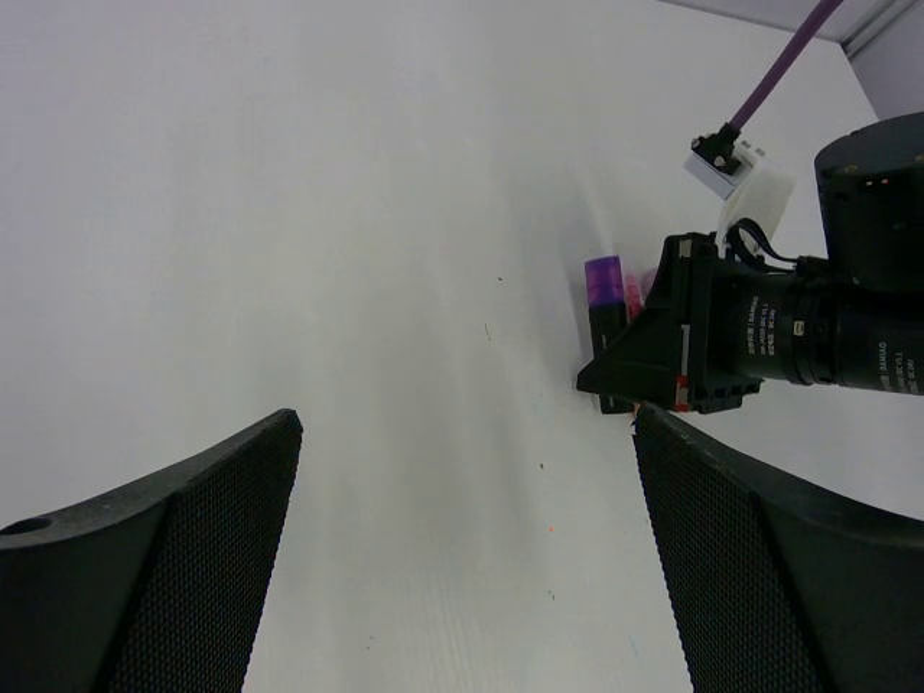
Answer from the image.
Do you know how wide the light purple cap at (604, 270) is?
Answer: 25 mm.
